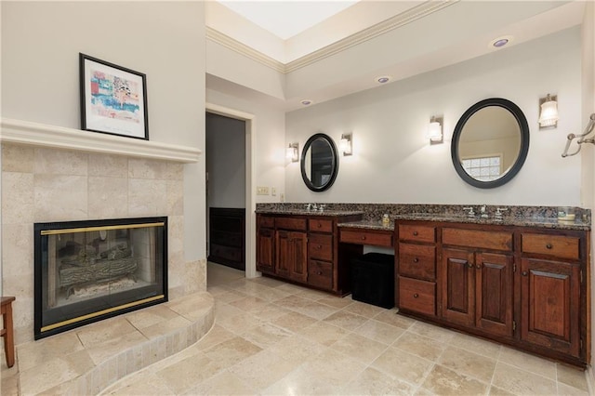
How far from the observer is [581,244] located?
189cm

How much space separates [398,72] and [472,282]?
225 centimetres

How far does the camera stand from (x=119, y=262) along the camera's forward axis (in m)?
2.46

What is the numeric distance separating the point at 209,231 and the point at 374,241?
327 centimetres

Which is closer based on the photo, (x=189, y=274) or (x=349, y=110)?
(x=189, y=274)

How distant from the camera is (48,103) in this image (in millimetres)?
2049

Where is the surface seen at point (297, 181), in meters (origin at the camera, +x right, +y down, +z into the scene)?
(-0.01, -0.26, 4.49)

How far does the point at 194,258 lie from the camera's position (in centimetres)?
296

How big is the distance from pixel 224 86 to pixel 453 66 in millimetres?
2623

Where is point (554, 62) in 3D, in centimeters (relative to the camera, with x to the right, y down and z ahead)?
(221, -116, 245)

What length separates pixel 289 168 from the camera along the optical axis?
15.0ft

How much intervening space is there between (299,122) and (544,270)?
3.43 m

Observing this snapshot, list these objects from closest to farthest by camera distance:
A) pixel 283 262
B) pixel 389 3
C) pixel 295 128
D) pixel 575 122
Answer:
pixel 575 122, pixel 389 3, pixel 283 262, pixel 295 128

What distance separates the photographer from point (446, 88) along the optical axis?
3045 mm

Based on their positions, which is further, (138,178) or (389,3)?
(389,3)

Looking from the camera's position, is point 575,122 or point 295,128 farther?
point 295,128

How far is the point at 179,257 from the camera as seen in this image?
2.83m

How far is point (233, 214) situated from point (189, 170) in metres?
1.83

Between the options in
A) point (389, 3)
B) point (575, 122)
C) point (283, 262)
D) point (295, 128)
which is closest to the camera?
point (575, 122)

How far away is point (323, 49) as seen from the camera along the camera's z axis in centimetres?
350

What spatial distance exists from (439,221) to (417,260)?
0.42 meters

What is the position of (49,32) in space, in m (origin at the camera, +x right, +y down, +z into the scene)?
(-1.78, -1.19, 2.05)

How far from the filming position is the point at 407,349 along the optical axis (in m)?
2.15
